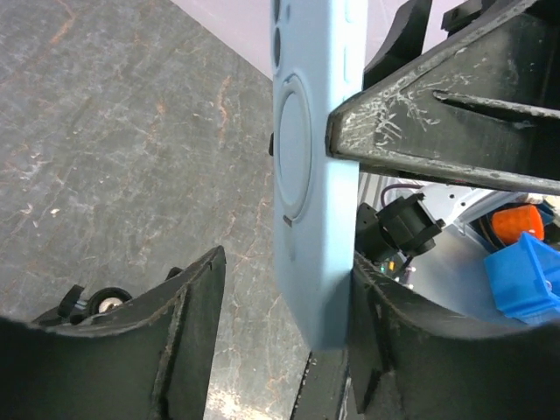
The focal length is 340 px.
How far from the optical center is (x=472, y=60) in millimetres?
105

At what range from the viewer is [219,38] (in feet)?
2.326

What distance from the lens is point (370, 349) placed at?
0.095m

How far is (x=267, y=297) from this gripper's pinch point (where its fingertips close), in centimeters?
32.6

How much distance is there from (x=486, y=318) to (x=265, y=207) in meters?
0.522

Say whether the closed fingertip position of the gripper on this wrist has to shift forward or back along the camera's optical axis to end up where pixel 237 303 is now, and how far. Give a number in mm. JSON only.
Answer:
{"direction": "forward", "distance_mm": 284}

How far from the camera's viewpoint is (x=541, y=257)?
2.533ft

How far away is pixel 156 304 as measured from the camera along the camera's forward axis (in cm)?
8.5

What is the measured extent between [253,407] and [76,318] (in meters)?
0.255

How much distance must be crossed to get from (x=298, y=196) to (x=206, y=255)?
0.137 ft

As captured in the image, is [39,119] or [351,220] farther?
[39,119]

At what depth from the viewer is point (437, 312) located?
79 millimetres

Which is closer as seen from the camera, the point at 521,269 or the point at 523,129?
the point at 523,129

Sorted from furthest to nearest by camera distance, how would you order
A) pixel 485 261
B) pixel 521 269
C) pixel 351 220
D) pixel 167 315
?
pixel 485 261 > pixel 521 269 > pixel 351 220 > pixel 167 315

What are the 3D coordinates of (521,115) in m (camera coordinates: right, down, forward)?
(0.075, -0.031, 0.108)

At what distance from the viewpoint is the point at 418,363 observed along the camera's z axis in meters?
0.062

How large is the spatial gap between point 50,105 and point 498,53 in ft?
1.642

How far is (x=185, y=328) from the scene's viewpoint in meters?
0.092

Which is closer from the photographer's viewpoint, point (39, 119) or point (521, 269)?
point (39, 119)

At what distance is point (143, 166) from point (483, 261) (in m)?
0.767

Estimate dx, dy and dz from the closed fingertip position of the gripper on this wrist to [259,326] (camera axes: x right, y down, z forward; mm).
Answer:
(-31, 128, 284)

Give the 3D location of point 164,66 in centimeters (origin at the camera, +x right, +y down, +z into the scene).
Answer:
(-20.6, -24.7, 57.9)

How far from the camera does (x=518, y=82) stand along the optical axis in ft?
0.362

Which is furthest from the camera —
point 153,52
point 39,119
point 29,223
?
point 153,52

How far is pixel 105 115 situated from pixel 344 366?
0.474 metres

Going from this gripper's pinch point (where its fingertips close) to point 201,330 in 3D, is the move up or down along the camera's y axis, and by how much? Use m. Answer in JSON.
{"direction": "down", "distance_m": 0.019}

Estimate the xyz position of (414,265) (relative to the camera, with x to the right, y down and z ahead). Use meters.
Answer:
(0.249, 0.105, 0.658)
